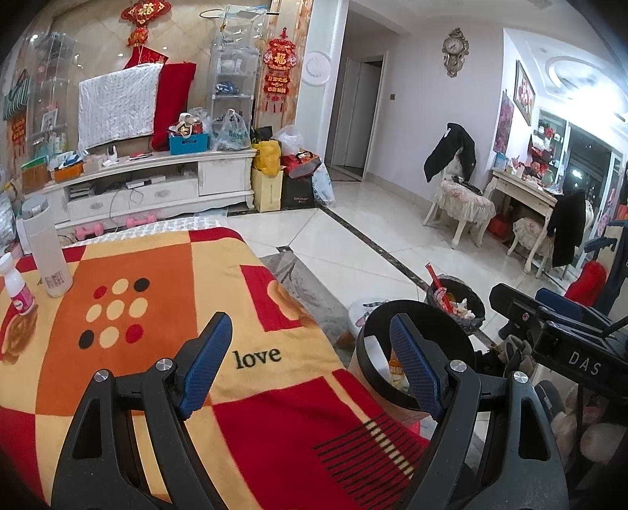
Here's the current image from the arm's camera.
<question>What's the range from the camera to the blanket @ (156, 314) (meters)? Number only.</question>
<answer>0.276</answer>
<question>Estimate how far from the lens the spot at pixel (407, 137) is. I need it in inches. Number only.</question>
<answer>104.5</answer>
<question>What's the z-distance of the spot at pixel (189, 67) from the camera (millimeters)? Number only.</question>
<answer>1297</answer>
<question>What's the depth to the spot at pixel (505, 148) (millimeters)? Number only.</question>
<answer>1900</answer>
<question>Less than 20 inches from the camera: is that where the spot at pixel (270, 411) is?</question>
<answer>Yes.</answer>
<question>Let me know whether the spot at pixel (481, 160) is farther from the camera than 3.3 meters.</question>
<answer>No.</answer>
